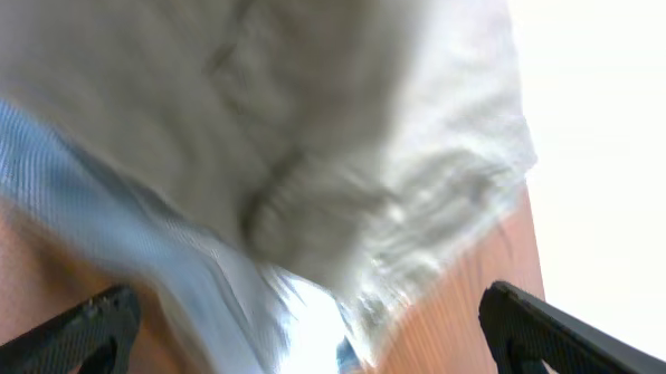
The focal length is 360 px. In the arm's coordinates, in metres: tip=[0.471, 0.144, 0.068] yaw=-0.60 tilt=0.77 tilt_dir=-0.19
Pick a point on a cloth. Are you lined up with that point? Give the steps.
Cloth: pixel (297, 96)
Going straight down, the gripper lands at: (230, 255)
Error right in the picture ≈ 0.033 m
Error up in the picture ≈ 0.055 m
Picture right, in the arm's axes = (cos(yaw), sin(yaw)) = (cos(-0.60), sin(-0.60)) = (0.825, -0.565)
Picture up, in the arm's axes = (-sin(yaw), cos(yaw)) = (0.565, 0.825)
Move = error right · picture right + error up · picture up = 0.033 · (0.825, -0.565) + 0.055 · (0.565, 0.825) = (0.058, 0.027) m
Goal = tip + move = (0.471, 0.144) + (0.058, 0.027) = (0.529, 0.171) m
Distance to move = √(0.058² + 0.027²) = 0.064 m
Lined up (within 0.02 m)? 0.064 ≥ 0.02, so no
